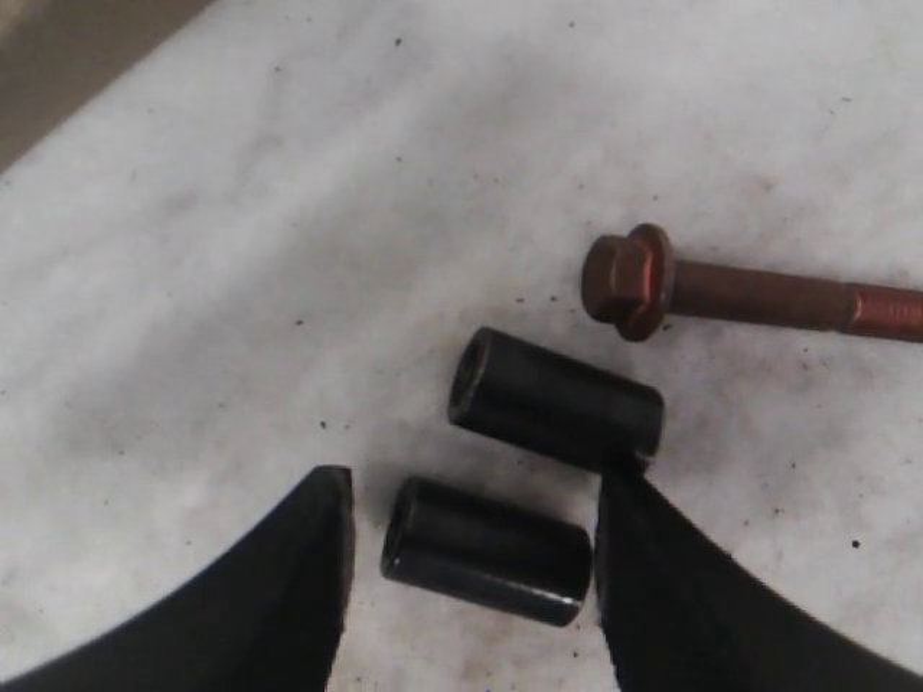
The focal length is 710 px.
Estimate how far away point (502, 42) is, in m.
0.122
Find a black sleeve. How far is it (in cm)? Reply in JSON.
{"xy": [489, 551], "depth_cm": 11.8}
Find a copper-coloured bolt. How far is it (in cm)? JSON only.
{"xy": [752, 291], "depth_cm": 12.2}
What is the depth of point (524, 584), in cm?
12.0
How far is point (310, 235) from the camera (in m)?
0.123
